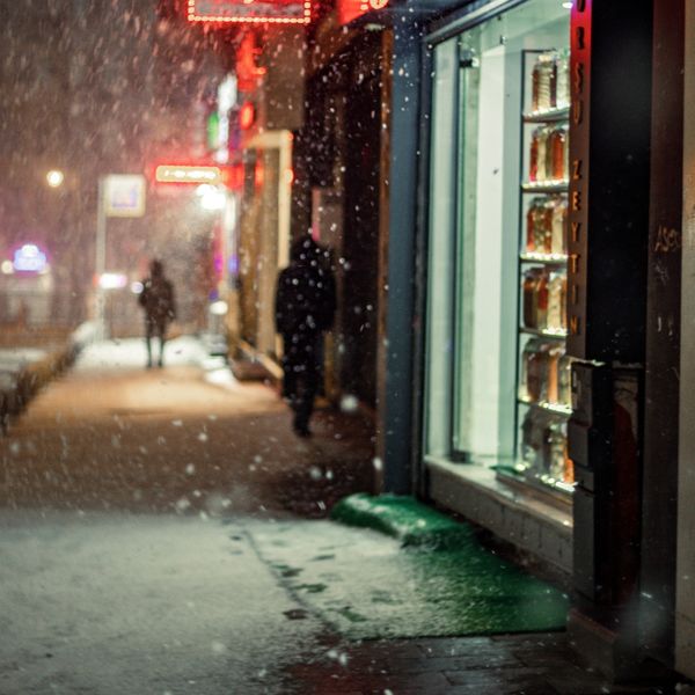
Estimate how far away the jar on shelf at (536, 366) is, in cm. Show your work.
Endpoints: (537, 339), (532, 402)
Real span: about 38.6 cm
Span in the image = sqrt((537 - 532)^2 + (402 - 339)^2) = 63 px
Focal length: about 1350 px
Depth = focal length * real span / span in the image = 1350 * 38.6 / 63 = 827.1 cm
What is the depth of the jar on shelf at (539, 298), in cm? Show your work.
Endpoints: (538, 268), (537, 329)
Real span: about 36.1 cm
Span in the image = sqrt((538 - 537)^2 + (329 - 268)^2) = 61 px
Depth = focal length * real span / span in the image = 1350 * 36.1 / 61 = 798.9 cm
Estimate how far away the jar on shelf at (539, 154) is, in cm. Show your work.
Endpoints: (541, 127), (536, 181)
Real span: about 32.9 cm
Span in the image = sqrt((541 - 536)^2 + (181 - 127)^2) = 54 px
Depth = focal length * real span / span in the image = 1350 * 32.9 / 54 = 822.5 cm
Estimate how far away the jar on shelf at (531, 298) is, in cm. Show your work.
Endpoints: (532, 268), (528, 327)
Real span: about 35.7 cm
Span in the image = sqrt((532 - 528)^2 + (327 - 268)^2) = 59 px
Depth = focal length * real span / span in the image = 1350 * 35.7 / 59 = 816.9 cm
